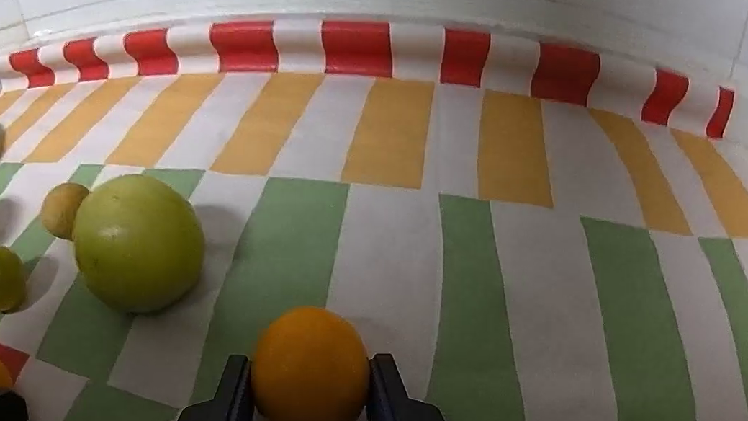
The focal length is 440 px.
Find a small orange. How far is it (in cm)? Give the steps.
Location: (309, 364)
Endpoints: (251, 375), (368, 375)
Size in the image = 368 − 251 = 117 px
Actual size ≈ 3.0 cm
Depth = focal length × actual size / size in the image = 440 × 3.0 / 117 = 11.3 cm
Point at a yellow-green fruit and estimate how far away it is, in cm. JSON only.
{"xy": [60, 205], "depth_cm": 17.9}
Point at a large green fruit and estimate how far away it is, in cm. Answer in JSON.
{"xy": [137, 234], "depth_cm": 13.7}
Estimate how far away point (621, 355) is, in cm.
13.0
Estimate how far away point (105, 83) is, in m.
0.310
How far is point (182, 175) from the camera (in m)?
0.216
